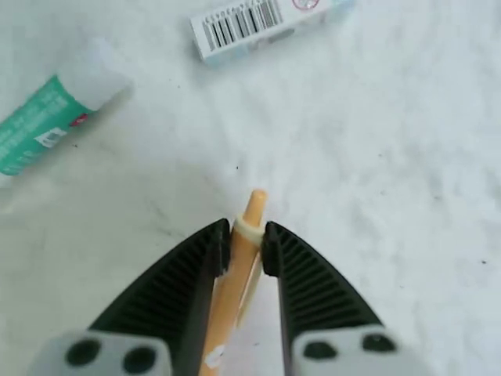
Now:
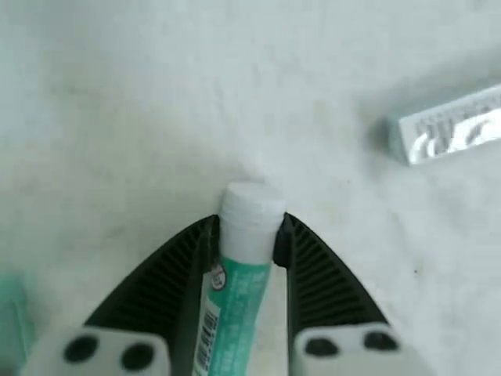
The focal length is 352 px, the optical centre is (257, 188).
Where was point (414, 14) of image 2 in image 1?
out of view
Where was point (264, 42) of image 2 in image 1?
out of view
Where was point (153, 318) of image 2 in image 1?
on the gripper
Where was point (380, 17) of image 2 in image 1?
out of view
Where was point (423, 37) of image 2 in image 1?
out of view
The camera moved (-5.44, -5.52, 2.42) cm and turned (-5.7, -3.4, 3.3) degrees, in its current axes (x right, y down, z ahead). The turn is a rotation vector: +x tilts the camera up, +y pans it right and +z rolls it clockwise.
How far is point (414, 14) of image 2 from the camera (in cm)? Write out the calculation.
Match in image 1: out of view, so can't triangulate
Depth by eye ≈ 11.9 cm
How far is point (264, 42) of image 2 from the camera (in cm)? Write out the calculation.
Match in image 1: out of view, so can't triangulate
Depth by eye ≈ 12.9 cm
